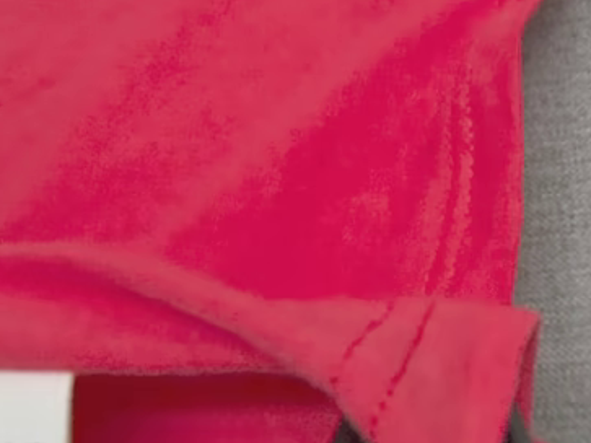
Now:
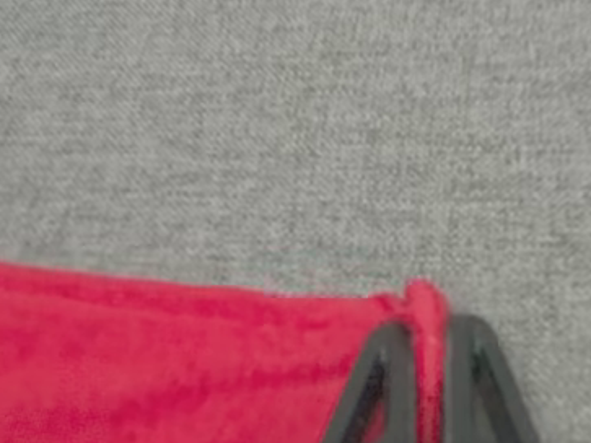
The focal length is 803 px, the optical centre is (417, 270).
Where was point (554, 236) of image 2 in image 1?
out of view
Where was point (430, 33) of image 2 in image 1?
out of view
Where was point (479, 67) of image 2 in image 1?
out of view
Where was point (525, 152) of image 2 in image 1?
out of view
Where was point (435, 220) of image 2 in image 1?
out of view
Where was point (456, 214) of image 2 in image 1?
out of view
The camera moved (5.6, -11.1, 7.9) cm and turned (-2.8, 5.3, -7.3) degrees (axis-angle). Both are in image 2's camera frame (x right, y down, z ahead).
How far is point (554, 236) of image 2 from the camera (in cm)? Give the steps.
Match in image 1: out of view, so can't triangulate
Depth ~ 10.7 cm
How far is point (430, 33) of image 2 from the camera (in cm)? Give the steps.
Match in image 1: out of view, so can't triangulate
Depth ~ 12.9 cm
